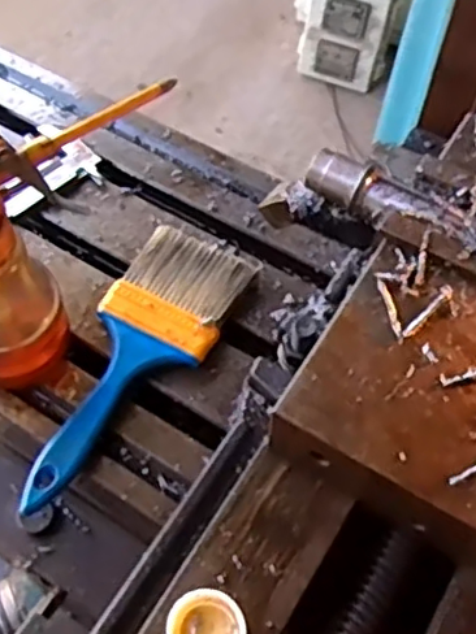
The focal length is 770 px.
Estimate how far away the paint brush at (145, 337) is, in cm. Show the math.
Opposite edges: (209, 241), (26, 516)
Physical size parallel to the image plane: about 20.0 cm
Size in pixels = sqrt((209 - 26)^2 + (516 - 241)^2) = 330 px
Depth = focal length * physical size / size in pixels = 770 * 20.0 / 330 = 46.7 cm
